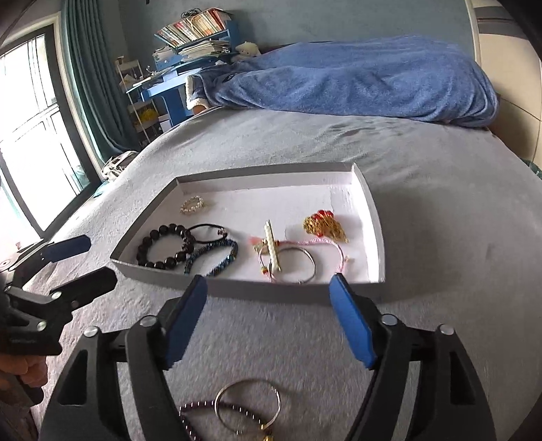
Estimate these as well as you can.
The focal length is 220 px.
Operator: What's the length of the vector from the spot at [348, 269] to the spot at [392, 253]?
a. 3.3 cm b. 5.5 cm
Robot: b
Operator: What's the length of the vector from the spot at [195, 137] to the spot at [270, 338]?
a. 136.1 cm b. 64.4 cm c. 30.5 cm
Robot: b
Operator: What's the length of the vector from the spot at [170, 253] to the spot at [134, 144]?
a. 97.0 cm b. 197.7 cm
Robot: b
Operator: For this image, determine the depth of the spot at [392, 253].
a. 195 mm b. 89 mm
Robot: a
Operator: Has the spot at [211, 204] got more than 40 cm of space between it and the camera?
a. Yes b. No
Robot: b
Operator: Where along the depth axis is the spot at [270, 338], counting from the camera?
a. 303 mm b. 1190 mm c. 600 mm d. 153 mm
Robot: d
